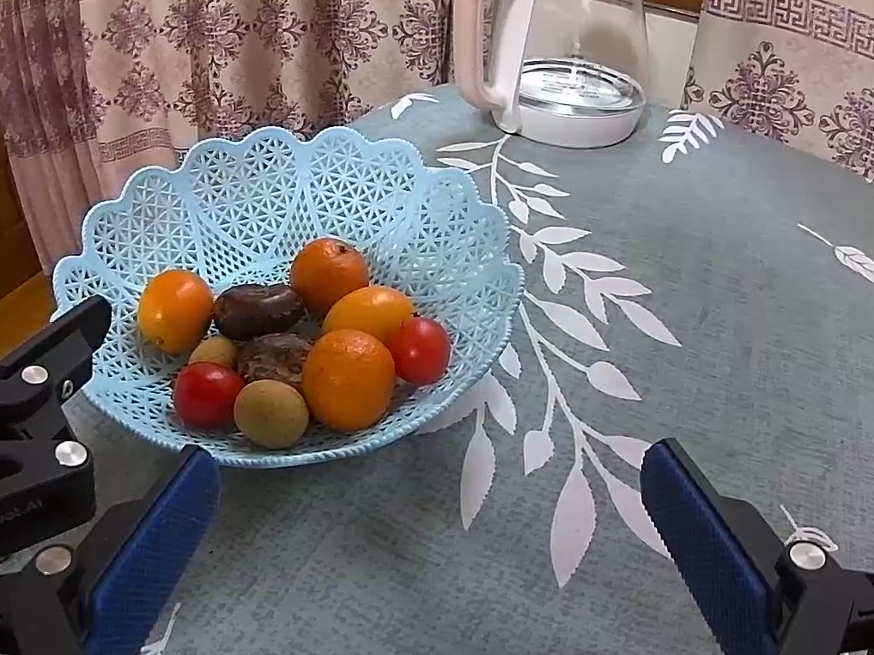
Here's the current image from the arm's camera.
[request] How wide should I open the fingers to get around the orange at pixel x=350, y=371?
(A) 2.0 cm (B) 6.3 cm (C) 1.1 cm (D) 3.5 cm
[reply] (D) 3.5 cm
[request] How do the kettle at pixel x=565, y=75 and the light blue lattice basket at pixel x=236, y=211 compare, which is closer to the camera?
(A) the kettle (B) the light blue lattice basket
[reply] (B) the light blue lattice basket
